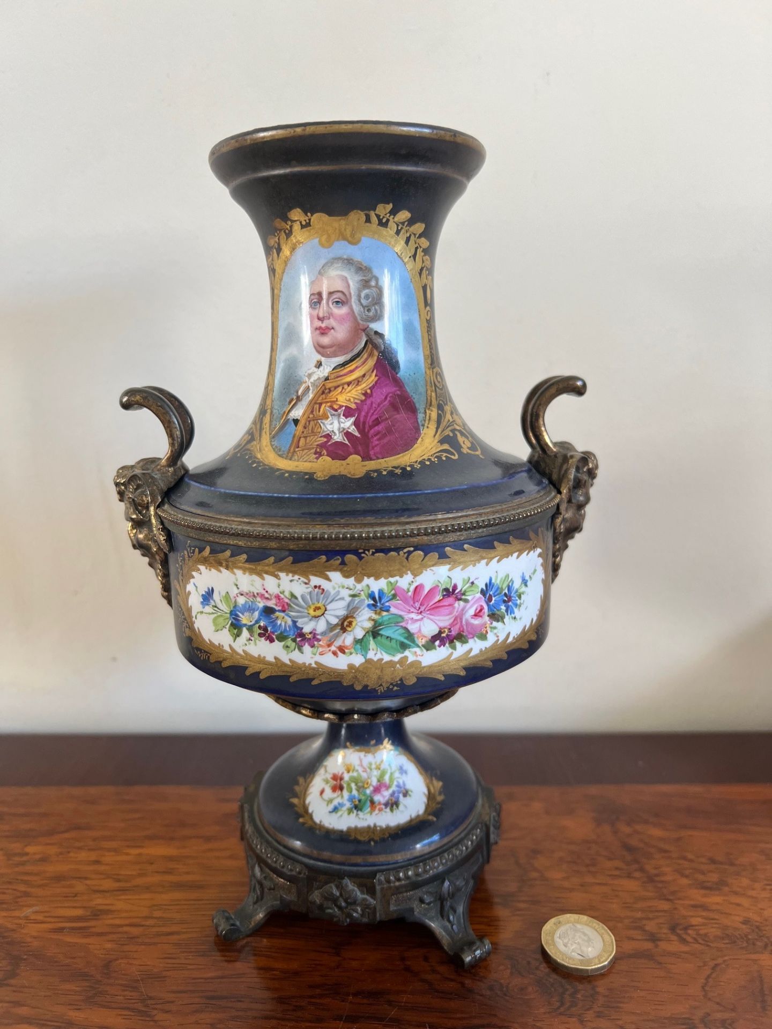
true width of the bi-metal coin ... 1 inch
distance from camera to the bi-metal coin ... 13 inches
